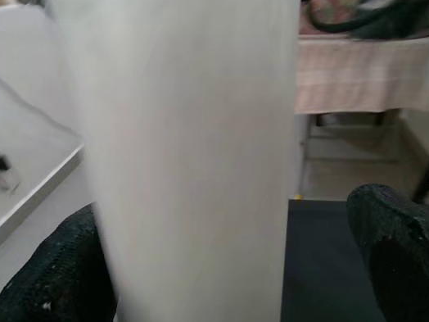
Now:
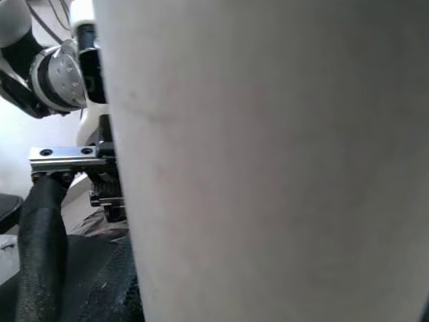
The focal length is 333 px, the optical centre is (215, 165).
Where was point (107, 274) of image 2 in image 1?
on the gripper
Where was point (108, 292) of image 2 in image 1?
on the gripper
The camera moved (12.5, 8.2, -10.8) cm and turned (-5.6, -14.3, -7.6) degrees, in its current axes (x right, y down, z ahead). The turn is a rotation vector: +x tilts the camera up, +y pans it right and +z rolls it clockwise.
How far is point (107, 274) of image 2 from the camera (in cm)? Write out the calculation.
In image 1: it moves with the camera, so can't triangulate
Depth by eye ≈ 7.0 cm
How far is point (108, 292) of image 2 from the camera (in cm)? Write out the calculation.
In image 1: it moves with the camera, so can't triangulate
Depth by eye ≈ 6.5 cm
